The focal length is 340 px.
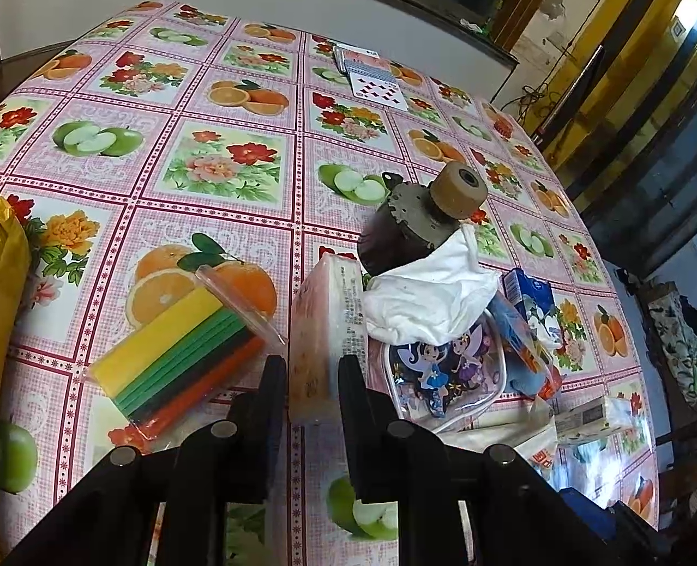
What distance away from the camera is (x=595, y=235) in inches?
89.45

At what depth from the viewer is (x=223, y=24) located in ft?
1.343

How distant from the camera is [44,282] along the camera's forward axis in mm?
141

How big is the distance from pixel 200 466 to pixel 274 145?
0.281m

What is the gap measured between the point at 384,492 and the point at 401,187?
0.641ft

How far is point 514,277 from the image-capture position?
294 mm

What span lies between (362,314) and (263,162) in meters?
0.179

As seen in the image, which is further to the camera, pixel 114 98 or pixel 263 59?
pixel 263 59

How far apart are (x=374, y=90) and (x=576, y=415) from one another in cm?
45.9

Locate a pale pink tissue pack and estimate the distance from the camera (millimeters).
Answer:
(324,340), 138 millimeters

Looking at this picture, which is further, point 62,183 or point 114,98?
point 114,98

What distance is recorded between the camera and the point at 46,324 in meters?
0.132

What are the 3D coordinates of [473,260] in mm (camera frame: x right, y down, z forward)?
(83, -14, 210)

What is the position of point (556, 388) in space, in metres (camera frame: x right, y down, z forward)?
(0.173, 0.086, 0.228)

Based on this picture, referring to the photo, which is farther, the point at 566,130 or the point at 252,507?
the point at 566,130

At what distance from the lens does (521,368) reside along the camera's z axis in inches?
8.89

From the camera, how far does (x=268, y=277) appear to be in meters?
0.213

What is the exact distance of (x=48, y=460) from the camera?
3.90 inches
